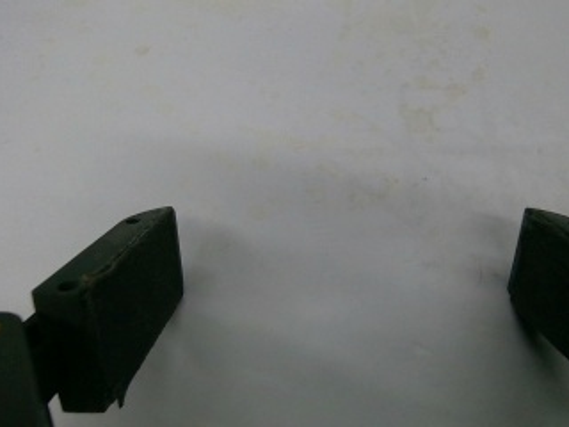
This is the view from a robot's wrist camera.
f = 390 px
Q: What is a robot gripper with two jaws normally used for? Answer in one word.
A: Grasping
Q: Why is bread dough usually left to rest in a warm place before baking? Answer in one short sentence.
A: The warmth helps the yeast make the dough rise.
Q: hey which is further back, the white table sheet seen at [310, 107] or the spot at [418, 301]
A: white table sheet seen at [310, 107]
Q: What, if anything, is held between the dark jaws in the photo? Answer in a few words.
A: Nothing at all
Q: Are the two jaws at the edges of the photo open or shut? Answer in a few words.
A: They are open
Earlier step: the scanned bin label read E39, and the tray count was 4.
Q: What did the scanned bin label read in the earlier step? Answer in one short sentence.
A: The bin label read E39.
